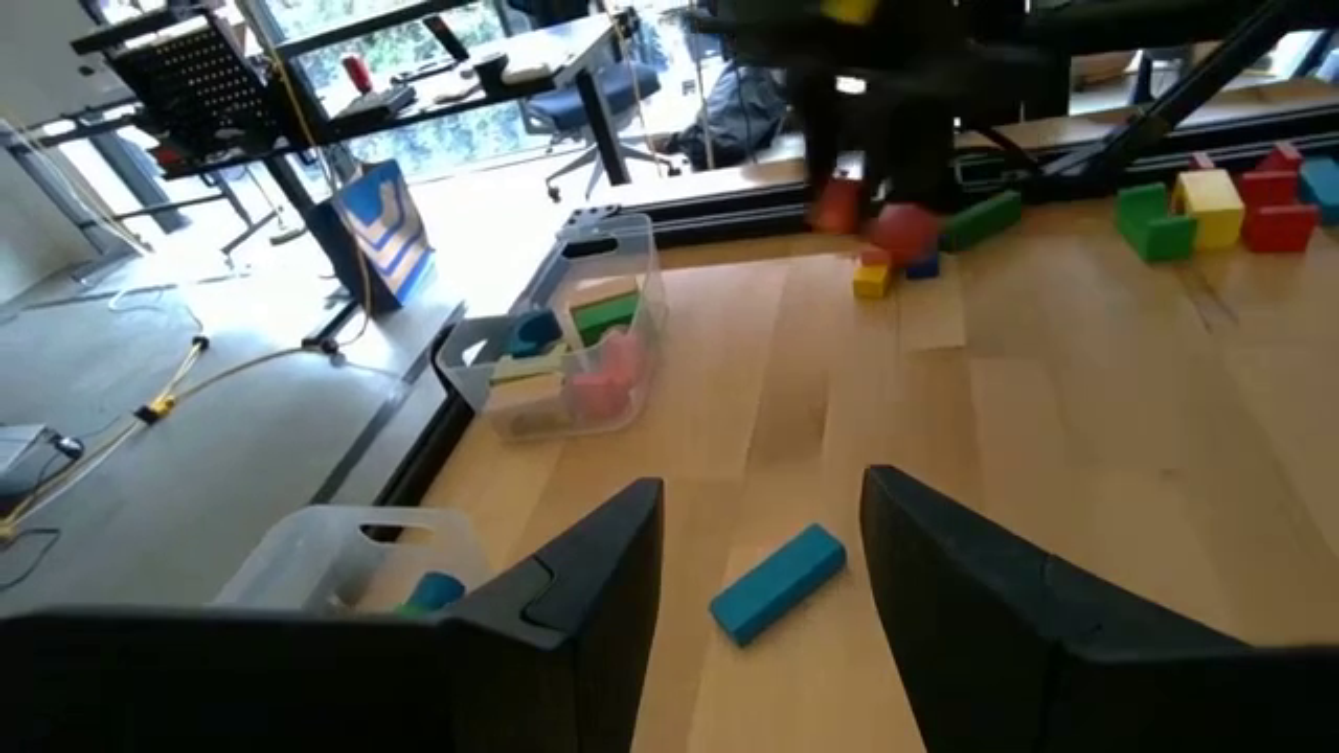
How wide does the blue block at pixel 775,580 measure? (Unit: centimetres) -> 3 cm
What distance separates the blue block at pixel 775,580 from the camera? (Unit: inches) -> 14 in
